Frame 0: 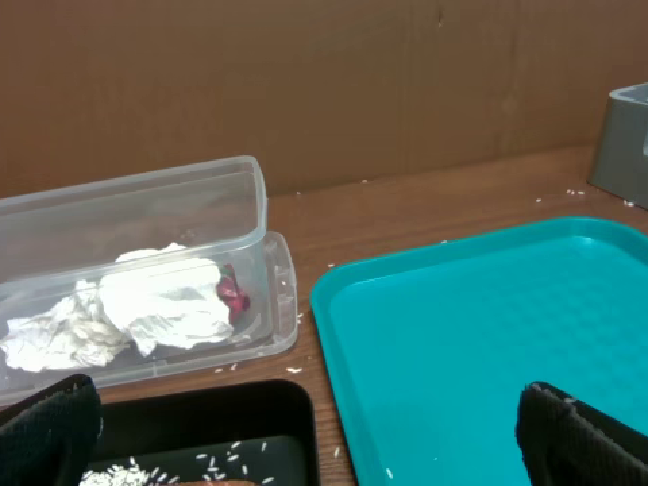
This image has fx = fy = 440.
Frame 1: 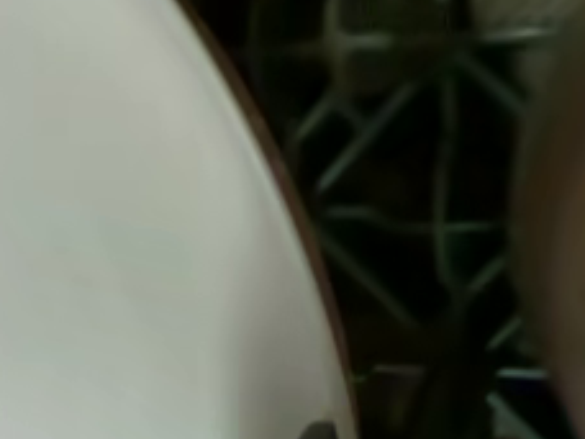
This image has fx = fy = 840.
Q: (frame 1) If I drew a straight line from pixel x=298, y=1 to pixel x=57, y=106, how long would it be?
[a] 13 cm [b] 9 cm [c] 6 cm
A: [b]
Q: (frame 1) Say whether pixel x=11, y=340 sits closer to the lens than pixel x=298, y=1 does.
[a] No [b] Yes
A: [b]
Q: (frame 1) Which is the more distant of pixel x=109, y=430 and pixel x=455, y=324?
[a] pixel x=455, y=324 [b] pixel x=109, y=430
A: [a]
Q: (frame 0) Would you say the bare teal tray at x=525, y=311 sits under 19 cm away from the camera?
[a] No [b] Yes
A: [a]
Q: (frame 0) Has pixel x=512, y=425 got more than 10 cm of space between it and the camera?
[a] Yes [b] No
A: [a]
